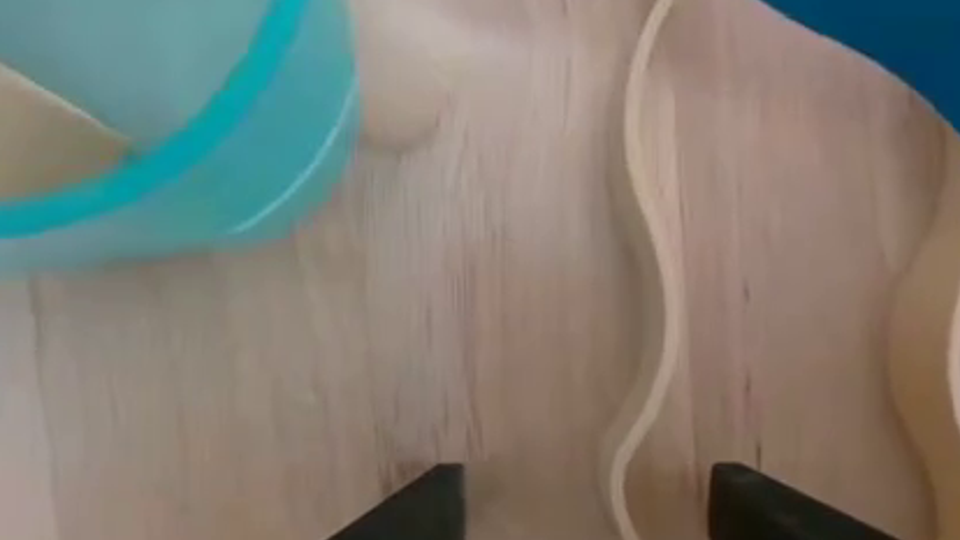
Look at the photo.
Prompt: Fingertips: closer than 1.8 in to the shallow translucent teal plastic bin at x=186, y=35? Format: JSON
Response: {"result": false}

